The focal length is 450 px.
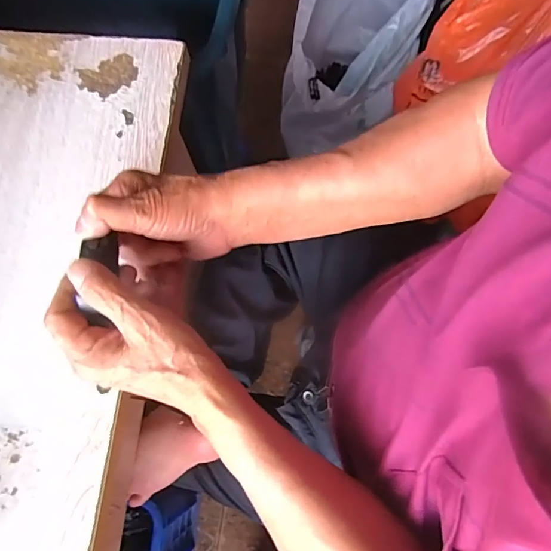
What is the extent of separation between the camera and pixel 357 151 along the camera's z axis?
351 mm

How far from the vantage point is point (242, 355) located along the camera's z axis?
590 millimetres

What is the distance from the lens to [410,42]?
0.87m

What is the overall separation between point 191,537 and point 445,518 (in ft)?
2.94

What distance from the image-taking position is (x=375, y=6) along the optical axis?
1.04m

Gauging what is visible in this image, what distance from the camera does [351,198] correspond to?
35.7 centimetres

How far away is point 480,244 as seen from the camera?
0.28m

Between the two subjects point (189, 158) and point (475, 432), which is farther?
point (189, 158)

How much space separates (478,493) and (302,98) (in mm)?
852

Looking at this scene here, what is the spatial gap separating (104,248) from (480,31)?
0.47 metres

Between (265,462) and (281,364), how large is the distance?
846mm

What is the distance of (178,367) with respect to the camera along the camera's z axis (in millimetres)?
297

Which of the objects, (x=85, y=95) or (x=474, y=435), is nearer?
(x=474, y=435)

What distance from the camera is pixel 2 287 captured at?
413mm

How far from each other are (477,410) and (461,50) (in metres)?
0.46

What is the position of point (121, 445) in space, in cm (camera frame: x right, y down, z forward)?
(-19.3, 21.7, 56.0)

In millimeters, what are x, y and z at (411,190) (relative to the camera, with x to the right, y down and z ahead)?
(106, -64, 354)

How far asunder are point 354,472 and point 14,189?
1.328 feet

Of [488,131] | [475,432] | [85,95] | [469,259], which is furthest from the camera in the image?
[85,95]

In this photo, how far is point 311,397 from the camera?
1.594ft

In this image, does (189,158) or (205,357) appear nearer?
(205,357)

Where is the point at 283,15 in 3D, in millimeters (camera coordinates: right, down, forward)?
(28, -795, 1479)

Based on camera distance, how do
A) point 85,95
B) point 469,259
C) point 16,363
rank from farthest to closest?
point 85,95 → point 16,363 → point 469,259
